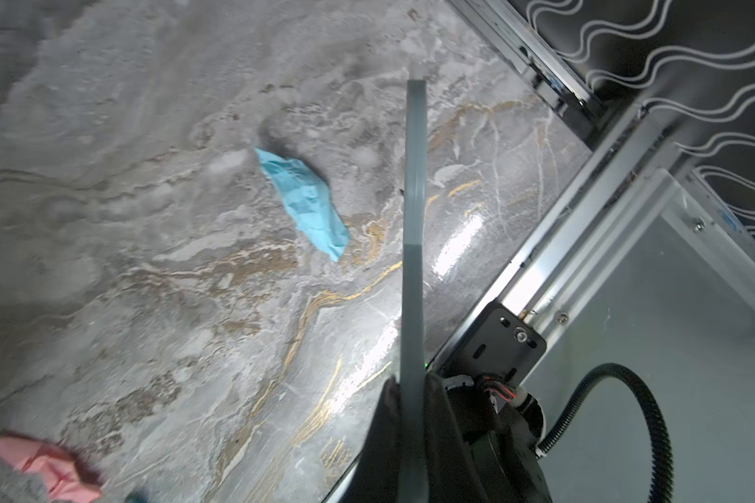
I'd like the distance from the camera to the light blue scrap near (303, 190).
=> Approximately 24.2 centimetres.
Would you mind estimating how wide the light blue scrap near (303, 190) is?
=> Around 3.6 centimetres across.
